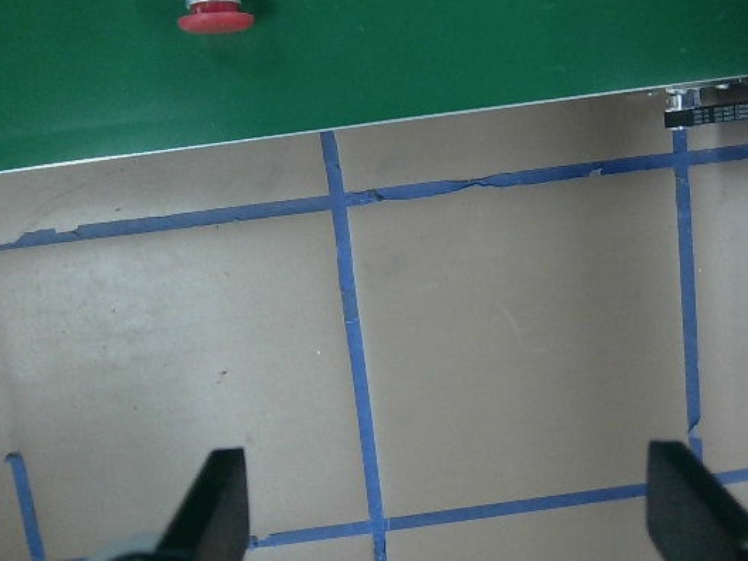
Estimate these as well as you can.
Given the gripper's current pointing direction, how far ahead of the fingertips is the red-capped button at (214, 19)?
~7.8 in.
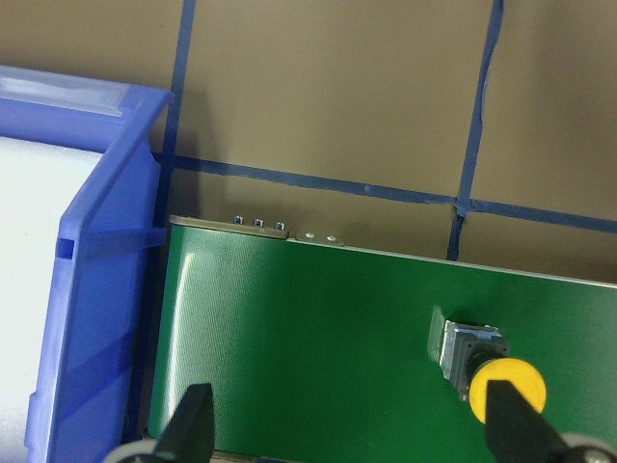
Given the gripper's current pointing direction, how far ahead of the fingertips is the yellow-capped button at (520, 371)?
~3.0 in.
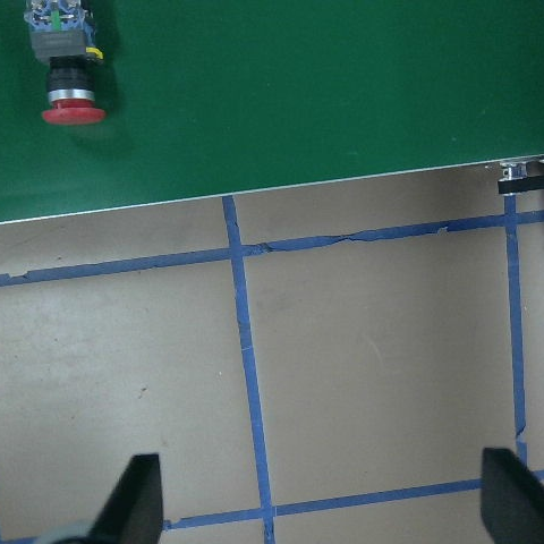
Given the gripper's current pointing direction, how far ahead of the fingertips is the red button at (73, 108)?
~7.7 in.
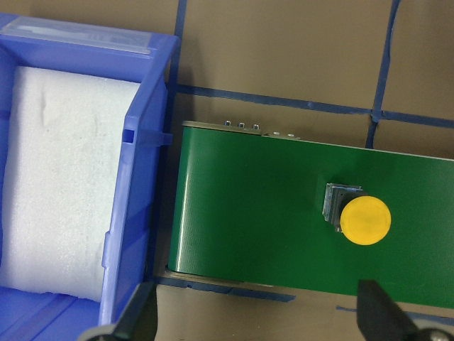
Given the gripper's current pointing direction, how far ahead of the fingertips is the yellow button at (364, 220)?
~4.1 in.
